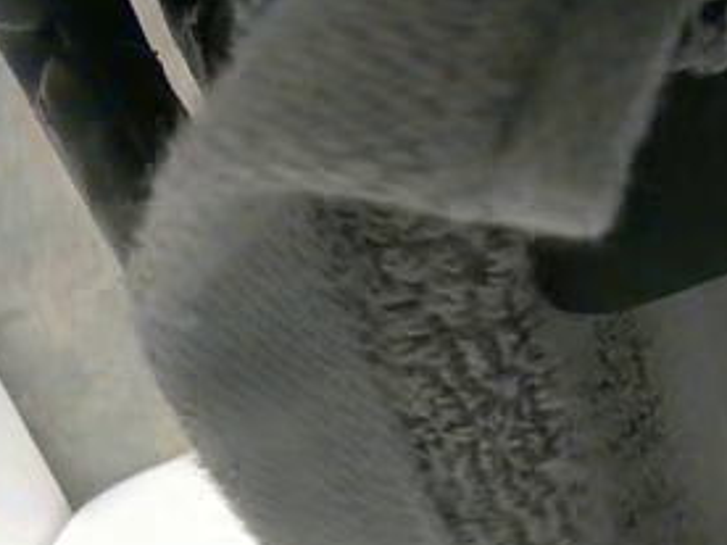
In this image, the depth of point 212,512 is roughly sixty-three centimetres.
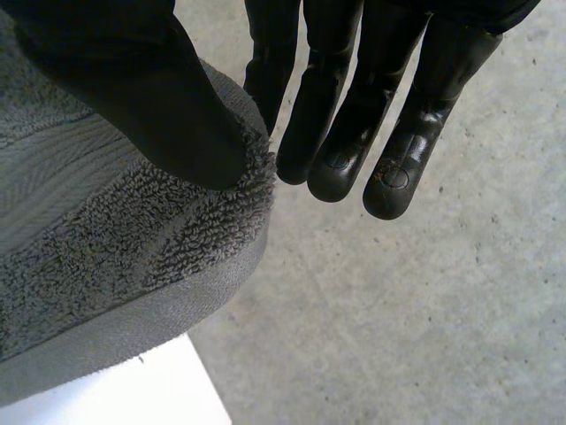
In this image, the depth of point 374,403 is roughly sixty-five centimetres.
